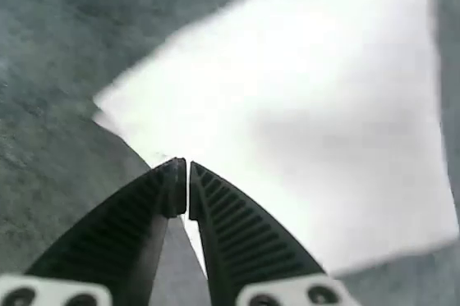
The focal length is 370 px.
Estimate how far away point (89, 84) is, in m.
0.193
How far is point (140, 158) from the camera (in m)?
0.210
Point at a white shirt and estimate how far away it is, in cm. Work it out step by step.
Pixel: (311, 125)
Opposite edges: (143, 159), (439, 89)
Apparent size = sqrt((439 - 143)^2 + (159 - 89)^2) = 304 px
Actual size: about 16.5 cm
Distance = focal length * actual size / apparent size = 370 * 16.5 / 304 = 20.1 cm
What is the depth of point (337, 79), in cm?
19.3
